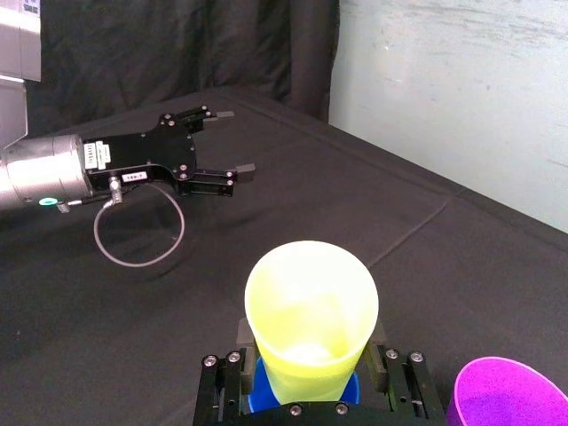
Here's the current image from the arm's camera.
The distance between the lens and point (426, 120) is 78.0 centimetres.
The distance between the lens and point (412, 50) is 73.5 centimetres.
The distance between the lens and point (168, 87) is 73.0 centimetres.
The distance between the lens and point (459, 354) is 29.8 centimetres.
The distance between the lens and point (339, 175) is 51.2 centimetres.
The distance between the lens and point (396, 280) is 36.2 centimetres.
